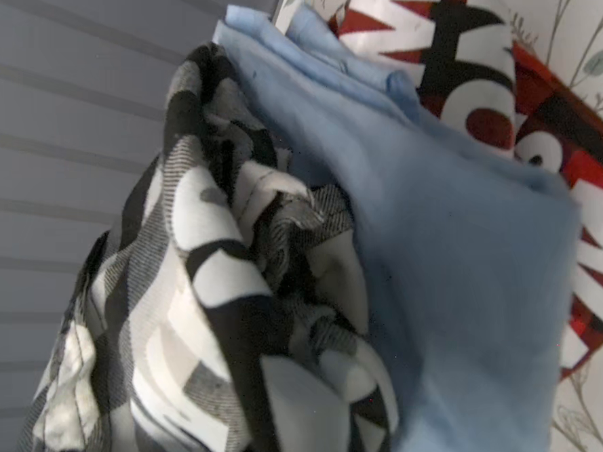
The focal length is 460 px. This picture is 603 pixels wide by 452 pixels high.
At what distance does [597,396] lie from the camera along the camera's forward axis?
185 millimetres

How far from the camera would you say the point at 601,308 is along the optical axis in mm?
170

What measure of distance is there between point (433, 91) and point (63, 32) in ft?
1.181

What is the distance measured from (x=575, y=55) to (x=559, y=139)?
5.0 cm

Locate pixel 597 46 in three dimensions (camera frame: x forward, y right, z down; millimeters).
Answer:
(193, 134, -76)

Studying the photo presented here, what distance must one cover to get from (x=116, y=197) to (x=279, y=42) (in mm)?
351

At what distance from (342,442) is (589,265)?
0.135 metres

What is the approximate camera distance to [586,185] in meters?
0.170

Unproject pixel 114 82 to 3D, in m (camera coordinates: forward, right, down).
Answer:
(0.425, -0.176, -0.128)

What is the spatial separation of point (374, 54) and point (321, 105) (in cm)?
3.7

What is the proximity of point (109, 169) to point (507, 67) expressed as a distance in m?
0.398

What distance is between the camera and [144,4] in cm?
40.7

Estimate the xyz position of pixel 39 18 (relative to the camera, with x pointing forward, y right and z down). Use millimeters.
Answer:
(375, -220, -164)

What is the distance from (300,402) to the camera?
8.1 centimetres

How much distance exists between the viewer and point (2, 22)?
36.5 cm

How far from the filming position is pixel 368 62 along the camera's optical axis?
5.98 inches

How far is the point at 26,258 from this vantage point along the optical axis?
0.458 metres

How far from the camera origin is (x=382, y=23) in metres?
0.166
